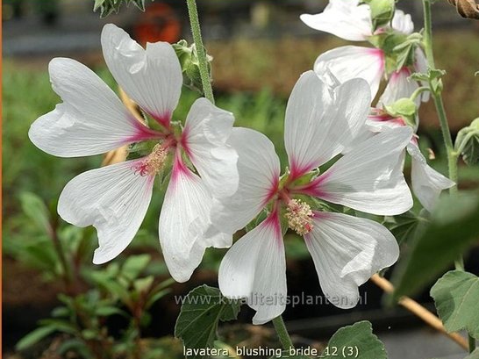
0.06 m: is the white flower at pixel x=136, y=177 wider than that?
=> Yes.
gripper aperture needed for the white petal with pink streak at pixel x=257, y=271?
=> 0.018 m.
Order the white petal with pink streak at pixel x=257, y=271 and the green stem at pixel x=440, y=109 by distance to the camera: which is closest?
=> The white petal with pink streak.
